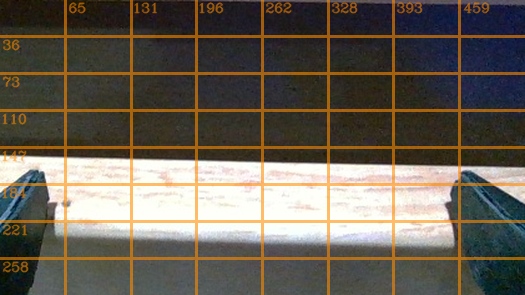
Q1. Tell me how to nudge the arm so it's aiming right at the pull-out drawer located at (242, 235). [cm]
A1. Left by 0.0 cm / down by 0.9 cm.

